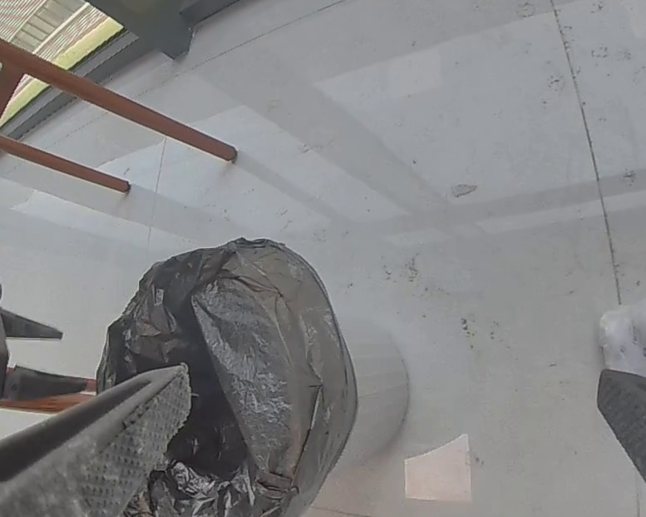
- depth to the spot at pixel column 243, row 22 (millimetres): 822
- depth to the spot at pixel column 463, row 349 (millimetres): 471
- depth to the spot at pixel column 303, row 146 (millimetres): 654
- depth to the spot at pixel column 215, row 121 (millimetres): 798
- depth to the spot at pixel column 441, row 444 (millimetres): 470
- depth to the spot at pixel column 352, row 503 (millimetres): 524
